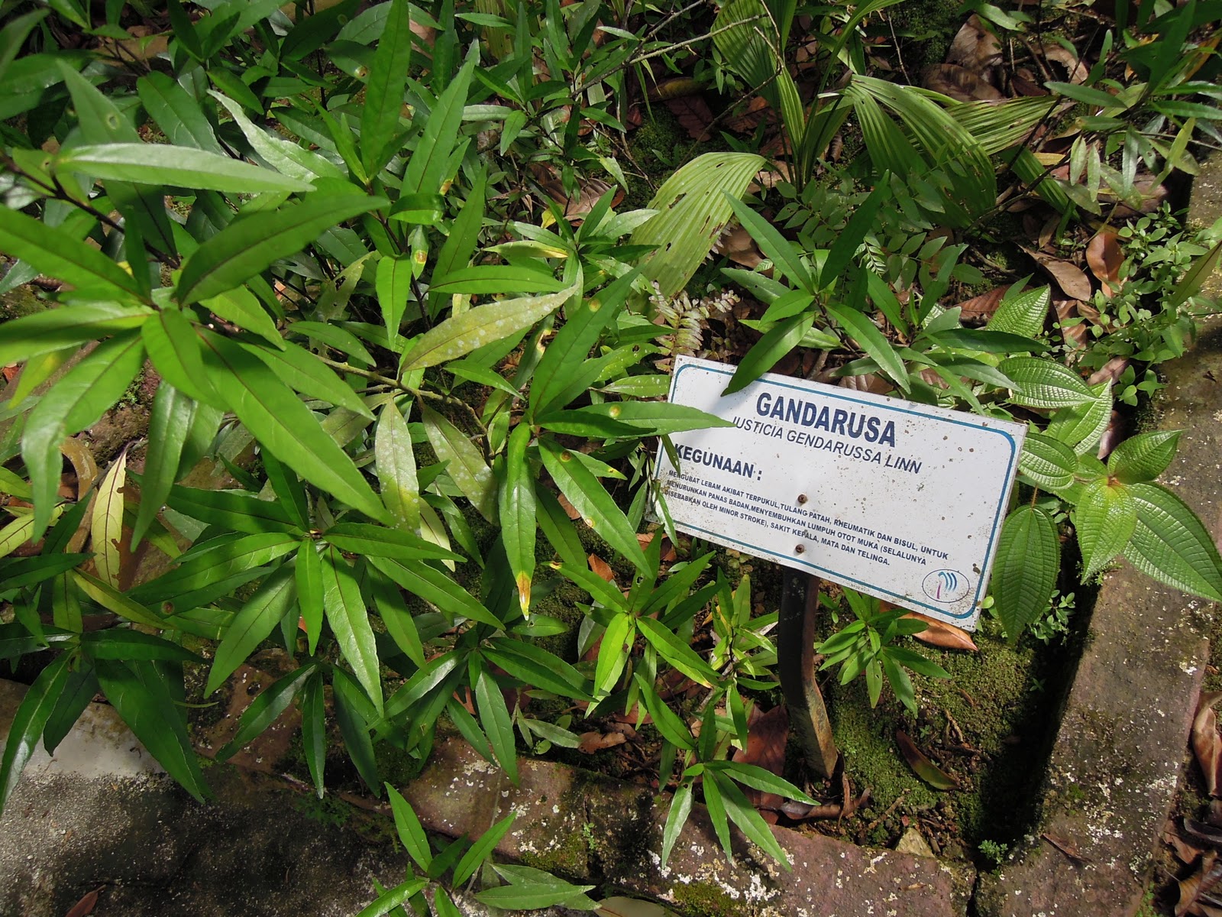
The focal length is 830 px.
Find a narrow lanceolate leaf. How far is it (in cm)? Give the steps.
Location: (174, 168)
Edges: (59, 156), (311, 185)
Size in the image = sqrt((311 - 59)^2 + (185 - 156)^2) = 254 px
Real size: about 12.8 cm
Depth = focal length * real size / size in the image = 830 * 12.8 / 254 = 41.8 cm
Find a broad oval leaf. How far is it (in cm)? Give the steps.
Location: (1024, 568)
Edges: (1012, 642), (1034, 507)
Size in the image = sqrt((1034 - 1012)^2 + (642 - 507)^2) = 137 px
Real size: about 11.3 cm
Depth = focal length * real size / size in the image = 830 * 11.3 / 137 = 68.5 cm
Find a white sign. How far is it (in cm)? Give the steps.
Location: (845, 486)
Edges: (672, 438), (999, 529)
Size in the image = sqrt((999 - 672)^2 + (529 - 438)^2) = 339 px
Real size: about 25.6 cm
Depth = focal length * real size / size in the image = 830 * 25.6 / 339 = 62.7 cm
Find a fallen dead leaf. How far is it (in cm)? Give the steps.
Location: (767, 751)
Edges: (761, 807), (774, 707)
Size in the image = sqrt((774 - 761)^2 + (807 - 707)^2) = 101 px
Real size: about 11.2 cm
Depth = focal length * real size / size in the image = 830 * 11.2 / 101 = 92.0 cm
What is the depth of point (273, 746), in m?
0.91
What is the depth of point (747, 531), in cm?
67.0
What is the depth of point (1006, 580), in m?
0.68
